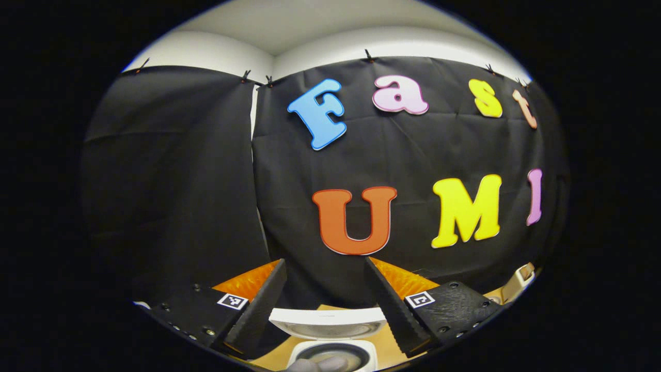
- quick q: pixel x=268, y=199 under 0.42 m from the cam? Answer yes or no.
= no
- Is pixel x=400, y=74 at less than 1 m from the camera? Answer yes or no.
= yes
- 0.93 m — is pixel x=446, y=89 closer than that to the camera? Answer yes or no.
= yes
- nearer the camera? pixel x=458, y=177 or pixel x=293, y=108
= pixel x=458, y=177
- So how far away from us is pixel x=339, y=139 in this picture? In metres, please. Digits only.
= 0.620
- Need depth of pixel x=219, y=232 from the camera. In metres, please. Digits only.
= 0.515
